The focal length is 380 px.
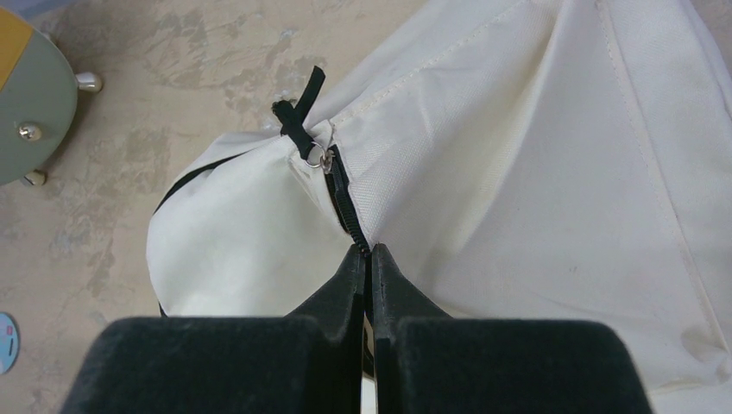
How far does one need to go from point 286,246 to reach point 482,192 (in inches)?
5.16

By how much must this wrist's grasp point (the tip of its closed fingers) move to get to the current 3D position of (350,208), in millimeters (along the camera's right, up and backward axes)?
(-8, 17, -13)

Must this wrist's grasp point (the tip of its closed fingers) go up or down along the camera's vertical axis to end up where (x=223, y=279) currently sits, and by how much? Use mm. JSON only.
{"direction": "down", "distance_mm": 30}

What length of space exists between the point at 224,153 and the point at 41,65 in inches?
13.45

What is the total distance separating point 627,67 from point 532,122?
76 mm

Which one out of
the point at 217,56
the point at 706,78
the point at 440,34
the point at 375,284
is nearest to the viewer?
the point at 375,284

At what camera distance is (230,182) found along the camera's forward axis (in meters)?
0.220

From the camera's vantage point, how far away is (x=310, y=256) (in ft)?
0.774

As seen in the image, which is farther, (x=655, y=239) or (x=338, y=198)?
(x=655, y=239)

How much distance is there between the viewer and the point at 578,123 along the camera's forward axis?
9.97 inches

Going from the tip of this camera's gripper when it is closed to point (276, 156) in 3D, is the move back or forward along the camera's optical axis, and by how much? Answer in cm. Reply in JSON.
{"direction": "forward", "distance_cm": 4.9}

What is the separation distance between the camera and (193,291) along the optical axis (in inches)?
10.61

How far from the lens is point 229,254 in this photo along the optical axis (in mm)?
243

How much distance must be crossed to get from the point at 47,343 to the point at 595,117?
65.2 centimetres

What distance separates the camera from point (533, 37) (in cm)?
21.9

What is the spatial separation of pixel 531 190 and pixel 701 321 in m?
0.131

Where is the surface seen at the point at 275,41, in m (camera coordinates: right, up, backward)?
(-0.106, 0.188, -0.408)

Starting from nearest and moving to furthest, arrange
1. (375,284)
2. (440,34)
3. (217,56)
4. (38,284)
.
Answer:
(375,284) < (440,34) < (217,56) < (38,284)

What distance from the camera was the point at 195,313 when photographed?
0.279 meters

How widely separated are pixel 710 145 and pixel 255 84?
398 millimetres

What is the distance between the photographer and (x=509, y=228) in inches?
10.18

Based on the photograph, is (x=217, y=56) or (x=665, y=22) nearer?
(x=665, y=22)

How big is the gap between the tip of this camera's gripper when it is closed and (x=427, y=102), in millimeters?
82

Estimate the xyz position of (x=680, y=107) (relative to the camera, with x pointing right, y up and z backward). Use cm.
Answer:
(19.9, 6.9, -24.0)

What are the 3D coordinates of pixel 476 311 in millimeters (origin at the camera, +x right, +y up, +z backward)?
(73, -69, -262)

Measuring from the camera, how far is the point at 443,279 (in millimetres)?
259

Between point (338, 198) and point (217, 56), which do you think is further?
point (217, 56)
